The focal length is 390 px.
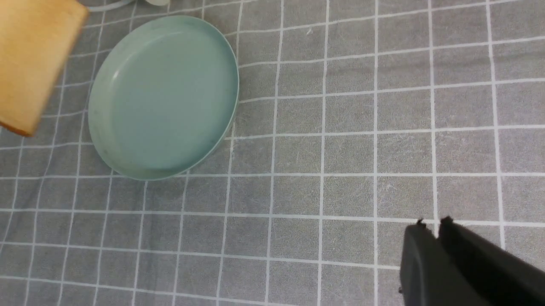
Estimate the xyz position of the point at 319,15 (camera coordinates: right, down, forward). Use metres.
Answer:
(0.050, -0.154, 0.421)

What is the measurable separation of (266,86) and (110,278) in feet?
0.900

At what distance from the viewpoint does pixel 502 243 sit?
1.036 feet

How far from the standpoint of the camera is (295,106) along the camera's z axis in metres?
0.406

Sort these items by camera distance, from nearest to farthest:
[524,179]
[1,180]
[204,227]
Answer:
[524,179]
[204,227]
[1,180]

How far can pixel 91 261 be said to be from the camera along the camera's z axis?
444 millimetres

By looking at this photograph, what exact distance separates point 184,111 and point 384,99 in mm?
222

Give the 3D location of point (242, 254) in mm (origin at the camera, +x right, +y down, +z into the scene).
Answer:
(-31, 98, 388)

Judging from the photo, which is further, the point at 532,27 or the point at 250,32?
the point at 250,32

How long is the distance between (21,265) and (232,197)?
0.291 m

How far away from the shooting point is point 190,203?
1.375ft

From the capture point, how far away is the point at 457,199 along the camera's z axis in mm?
335

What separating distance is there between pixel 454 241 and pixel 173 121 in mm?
385

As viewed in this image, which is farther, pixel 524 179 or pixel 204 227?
pixel 204 227

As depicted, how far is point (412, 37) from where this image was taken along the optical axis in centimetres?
38.2

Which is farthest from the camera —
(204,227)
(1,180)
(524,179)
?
(1,180)

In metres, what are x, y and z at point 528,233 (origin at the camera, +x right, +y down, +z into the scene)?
(0.205, 0.062, 0.311)

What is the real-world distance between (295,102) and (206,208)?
0.148 meters

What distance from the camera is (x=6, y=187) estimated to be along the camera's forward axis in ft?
1.686

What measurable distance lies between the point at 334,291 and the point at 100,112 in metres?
0.341

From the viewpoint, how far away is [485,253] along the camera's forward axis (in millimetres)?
94

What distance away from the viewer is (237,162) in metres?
0.413
